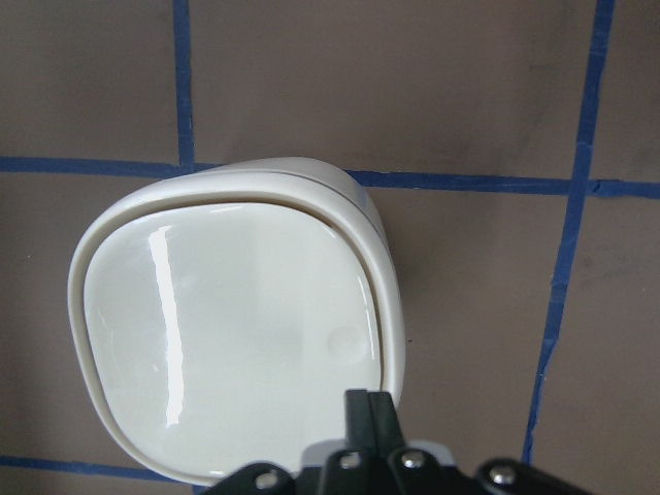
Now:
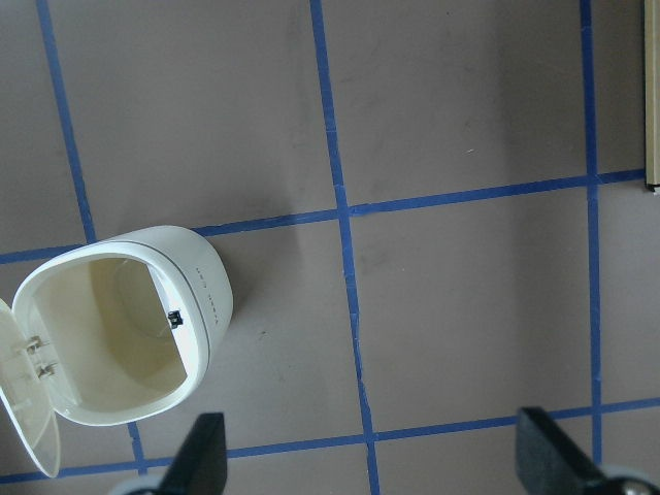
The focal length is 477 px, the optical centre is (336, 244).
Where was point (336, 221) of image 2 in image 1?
[564, 198]
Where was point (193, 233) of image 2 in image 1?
[351, 178]
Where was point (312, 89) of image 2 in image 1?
out of view
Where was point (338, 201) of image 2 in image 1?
[576, 169]
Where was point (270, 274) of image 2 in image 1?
[441, 260]
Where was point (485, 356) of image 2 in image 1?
out of view
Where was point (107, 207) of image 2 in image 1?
[220, 115]
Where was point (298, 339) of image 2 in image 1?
[457, 360]
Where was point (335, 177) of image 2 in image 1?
[583, 130]
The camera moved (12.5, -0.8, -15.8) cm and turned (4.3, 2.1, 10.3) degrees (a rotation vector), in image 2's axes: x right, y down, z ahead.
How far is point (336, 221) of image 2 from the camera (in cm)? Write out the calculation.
In image 1: (564, 198)
Lens distortion: small
Without the rotation = (564, 198) rotated by (-4.3, -2.1, -10.3) degrees = (533, 197)
Parallax in x = 533 - 336 = 197 px
Pixels from centre = 533 - 336 = 197 px
Depth = (focal length · move right - pixels from centre · move ahead) / parallax = (477 · 12.5 - 197 · (-15.8)) / 197 = (5962.5 - (-3112.6)) / 197 = 9075.1 / 197 = 46.1 cm
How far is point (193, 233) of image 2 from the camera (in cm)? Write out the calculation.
In image 1: (351, 178)
Lens distortion: small
Without the rotation = (351, 178) rotated by (-4.3, -2.1, -10.3) degrees = (325, 214)
Parallax in x = 325 - 193 = 132 px
Pixels from centre = 325 - 336 = -11 px
Depth = (focal length · move right - pixels from centre · move ahead) / parallax = (477 · 12.5 - (-11) · (-15.8)) / 132 = (5962.5 - 173.8) / 132 = 5788.7 / 132 = 43.9 cm
